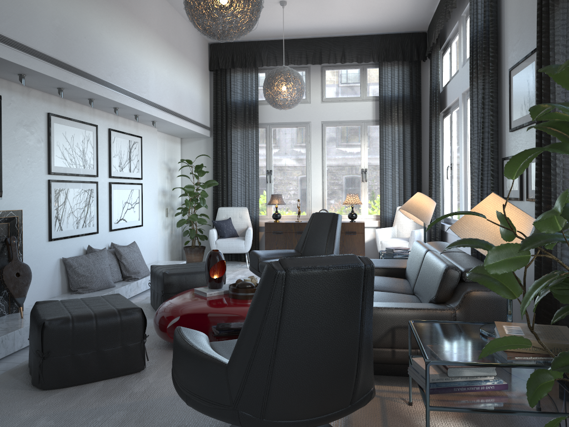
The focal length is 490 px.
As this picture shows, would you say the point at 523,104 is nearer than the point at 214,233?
Yes

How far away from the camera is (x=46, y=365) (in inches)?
101

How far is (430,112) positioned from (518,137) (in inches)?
134

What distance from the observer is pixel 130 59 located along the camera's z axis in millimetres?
4852

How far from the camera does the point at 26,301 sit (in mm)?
3876

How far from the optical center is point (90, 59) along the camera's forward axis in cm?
412

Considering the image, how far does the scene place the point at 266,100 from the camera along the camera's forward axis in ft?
19.1

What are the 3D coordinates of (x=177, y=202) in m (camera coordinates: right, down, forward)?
(-1.63, 0.13, 7.49)

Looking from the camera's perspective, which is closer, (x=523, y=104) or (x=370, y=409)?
(x=370, y=409)

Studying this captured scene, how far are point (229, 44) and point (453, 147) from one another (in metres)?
3.58

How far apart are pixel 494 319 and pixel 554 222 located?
1.49 m

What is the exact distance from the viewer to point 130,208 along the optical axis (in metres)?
5.65

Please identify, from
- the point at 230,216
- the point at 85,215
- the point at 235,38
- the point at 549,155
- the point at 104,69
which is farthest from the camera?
the point at 230,216

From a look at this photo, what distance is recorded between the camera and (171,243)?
7.25 meters

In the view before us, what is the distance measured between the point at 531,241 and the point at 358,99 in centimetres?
624

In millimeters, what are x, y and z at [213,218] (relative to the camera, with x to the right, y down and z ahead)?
(-1083, 380, 7471)

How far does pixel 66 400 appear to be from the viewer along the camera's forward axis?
2456mm

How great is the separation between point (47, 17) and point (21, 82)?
0.51 m

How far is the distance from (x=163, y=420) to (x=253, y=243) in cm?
515

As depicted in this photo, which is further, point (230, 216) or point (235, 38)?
point (230, 216)

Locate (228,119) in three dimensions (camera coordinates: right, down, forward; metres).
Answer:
(-0.85, -1.12, 7.40)

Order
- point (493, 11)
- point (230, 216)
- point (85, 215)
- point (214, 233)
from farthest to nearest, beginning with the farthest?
point (230, 216)
point (214, 233)
point (85, 215)
point (493, 11)

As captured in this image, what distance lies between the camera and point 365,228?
23.8ft
